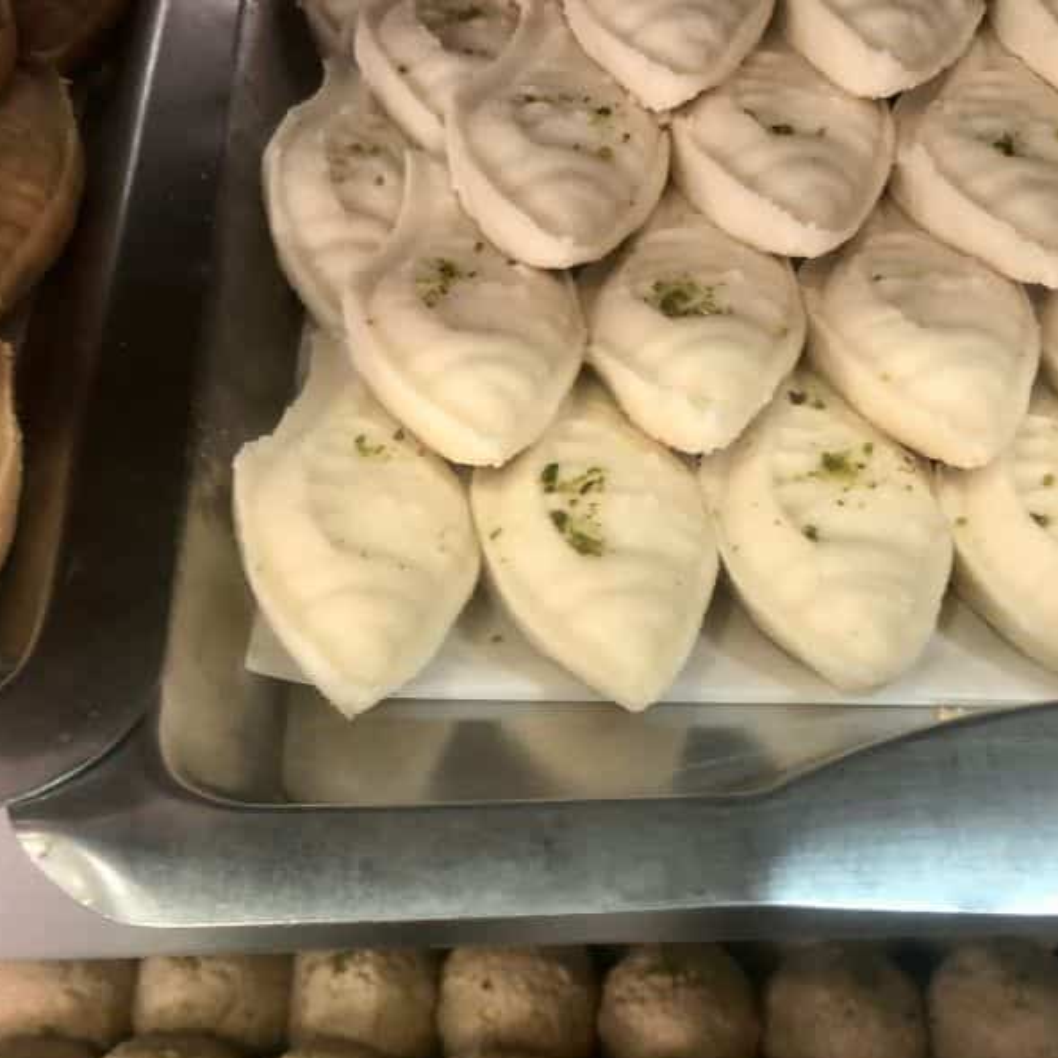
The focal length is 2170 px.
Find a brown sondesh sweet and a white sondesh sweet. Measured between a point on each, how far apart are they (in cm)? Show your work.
Brown sondesh sweet: at (9, 195), depth ≈ 41.7 cm
White sondesh sweet: at (352, 539), depth ≈ 38.0 cm
Difference across the image ≈ 9.7 cm
Depth difference = 41.7 − 38.0 = 3.7 cm
Distance = √(difference across the image² + depth difference²) = √(9.7² + 3.7²) = 10.4 cm
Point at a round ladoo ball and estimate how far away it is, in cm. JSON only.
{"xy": [50, 998], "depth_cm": 43.8}
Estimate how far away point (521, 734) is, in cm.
38.9
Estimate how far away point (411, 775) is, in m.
0.384
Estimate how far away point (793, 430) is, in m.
0.398
